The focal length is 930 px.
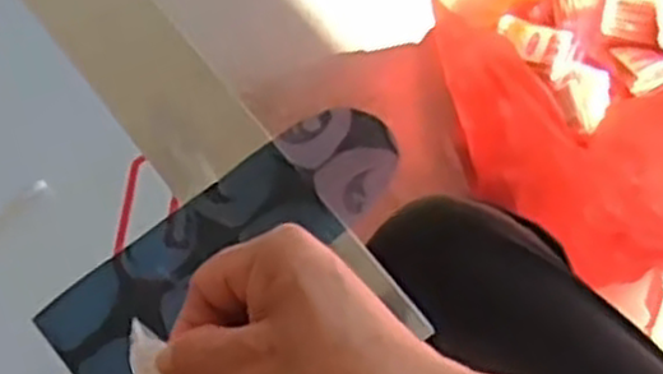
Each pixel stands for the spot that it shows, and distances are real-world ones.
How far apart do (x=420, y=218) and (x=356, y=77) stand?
1.633 feet

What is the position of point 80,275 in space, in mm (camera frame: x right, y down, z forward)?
(-122, 43, 446)

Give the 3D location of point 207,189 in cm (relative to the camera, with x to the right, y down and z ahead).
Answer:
(-6.3, 0.1, 46.6)

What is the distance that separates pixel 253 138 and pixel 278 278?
16.7 centimetres

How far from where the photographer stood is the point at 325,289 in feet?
1.02

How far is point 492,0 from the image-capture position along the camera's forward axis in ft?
3.10

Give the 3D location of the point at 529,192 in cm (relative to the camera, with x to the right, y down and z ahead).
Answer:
(18.5, 0.5, 88.1)

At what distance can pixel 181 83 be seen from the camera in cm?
47.7

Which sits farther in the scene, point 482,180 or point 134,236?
point 482,180

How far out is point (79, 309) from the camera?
0.44 metres

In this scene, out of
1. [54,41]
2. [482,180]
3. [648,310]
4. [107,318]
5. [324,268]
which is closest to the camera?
[324,268]

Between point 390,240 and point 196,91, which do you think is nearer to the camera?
point 196,91

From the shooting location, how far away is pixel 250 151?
47.2 centimetres

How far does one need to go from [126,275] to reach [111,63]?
114mm

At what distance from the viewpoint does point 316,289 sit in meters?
0.31

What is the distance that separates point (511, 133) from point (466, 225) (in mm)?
421

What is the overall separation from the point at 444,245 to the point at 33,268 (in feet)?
0.71

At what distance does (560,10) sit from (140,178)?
0.61 meters

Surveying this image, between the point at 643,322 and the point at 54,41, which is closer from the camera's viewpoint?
the point at 54,41

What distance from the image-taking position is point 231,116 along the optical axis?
0.48 meters

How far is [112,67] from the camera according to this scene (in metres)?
0.48

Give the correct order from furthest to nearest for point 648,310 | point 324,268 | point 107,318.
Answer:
point 648,310
point 107,318
point 324,268

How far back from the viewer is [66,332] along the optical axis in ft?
1.44
